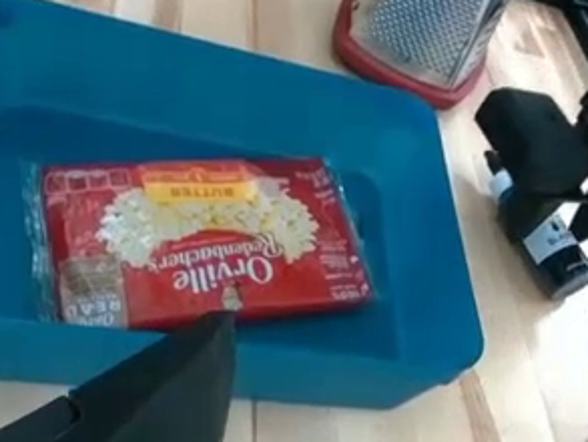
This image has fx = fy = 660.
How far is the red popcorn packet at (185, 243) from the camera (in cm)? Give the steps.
Actual size ~ 16.6 cm
Edge pixels: (37, 250), (356, 237)
Size in the image = sqrt((356 - 37)**2 + (250 - 237)**2) = 319 px
Distance from the camera = focal length * actual size / size in the image = 660 * 16.6 / 319 = 34.3 cm
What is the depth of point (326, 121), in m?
0.41
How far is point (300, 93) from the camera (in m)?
0.39
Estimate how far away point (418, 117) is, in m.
0.40
